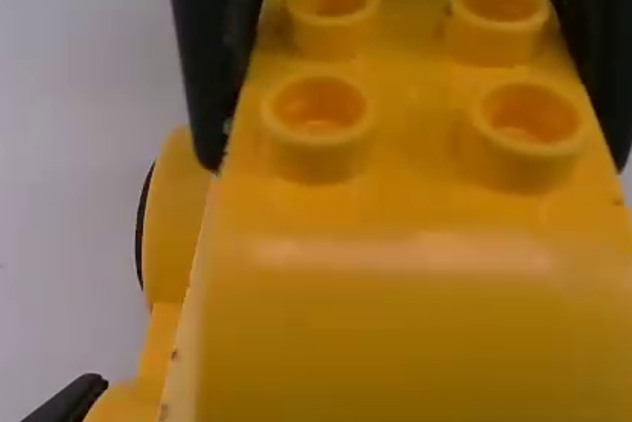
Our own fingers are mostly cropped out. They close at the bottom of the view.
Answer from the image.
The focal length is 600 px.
- tool tip to the yellow block @ (x=427, y=325), in tool frame
In centimeters, please. Answer in JSON. Positive means right and up and forward.
- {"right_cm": 0.9, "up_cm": 4.6, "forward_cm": -3.7}
